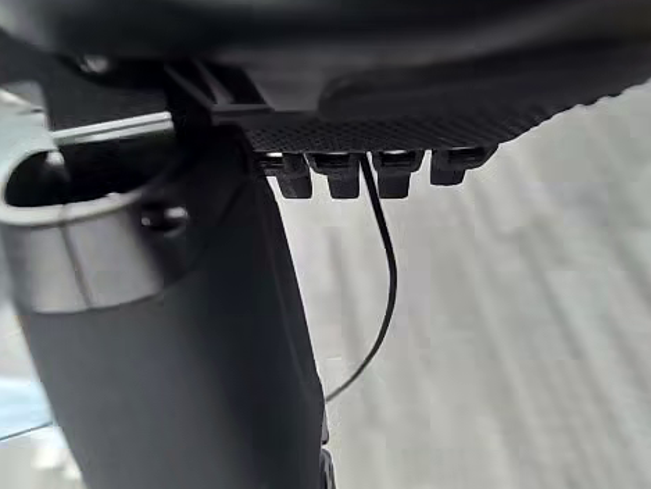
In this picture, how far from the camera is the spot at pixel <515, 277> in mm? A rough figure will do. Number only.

653

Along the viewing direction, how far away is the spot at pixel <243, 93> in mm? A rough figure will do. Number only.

61

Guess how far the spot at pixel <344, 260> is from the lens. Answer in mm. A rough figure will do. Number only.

898

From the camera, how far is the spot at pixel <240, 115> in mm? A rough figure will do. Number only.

66

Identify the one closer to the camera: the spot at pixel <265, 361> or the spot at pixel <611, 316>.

spot at pixel <265, 361>

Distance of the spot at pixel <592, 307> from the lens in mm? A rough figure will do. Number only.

565

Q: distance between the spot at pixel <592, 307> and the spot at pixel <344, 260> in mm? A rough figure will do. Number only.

473

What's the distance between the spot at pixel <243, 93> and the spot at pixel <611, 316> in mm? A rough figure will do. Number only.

639

